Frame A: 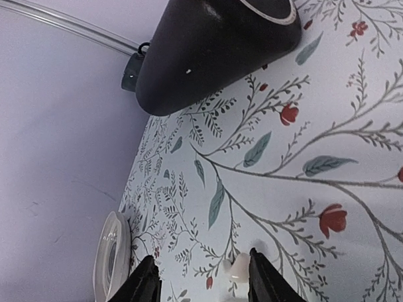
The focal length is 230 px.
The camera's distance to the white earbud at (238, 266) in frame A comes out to 128 millimetres.
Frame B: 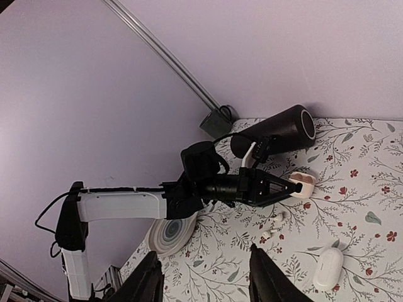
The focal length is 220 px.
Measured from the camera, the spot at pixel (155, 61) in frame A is 194 millimetres away.
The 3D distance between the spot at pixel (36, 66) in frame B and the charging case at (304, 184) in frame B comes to 806 millimetres.
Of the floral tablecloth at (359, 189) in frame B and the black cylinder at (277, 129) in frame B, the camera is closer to the floral tablecloth.
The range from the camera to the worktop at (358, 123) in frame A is 93 millimetres.
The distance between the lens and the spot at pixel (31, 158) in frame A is 431 millimetres.
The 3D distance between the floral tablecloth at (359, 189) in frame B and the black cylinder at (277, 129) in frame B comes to 206 millimetres.
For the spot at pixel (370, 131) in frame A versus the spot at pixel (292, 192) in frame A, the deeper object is the spot at pixel (292, 192) in frame A.
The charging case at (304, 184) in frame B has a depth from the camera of 358 millimetres.
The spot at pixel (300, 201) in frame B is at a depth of 377 millimetres.
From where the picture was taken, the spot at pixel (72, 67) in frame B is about 573 millimetres away.
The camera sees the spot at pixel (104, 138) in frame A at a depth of 511 millimetres.
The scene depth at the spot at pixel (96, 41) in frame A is 471 millimetres.
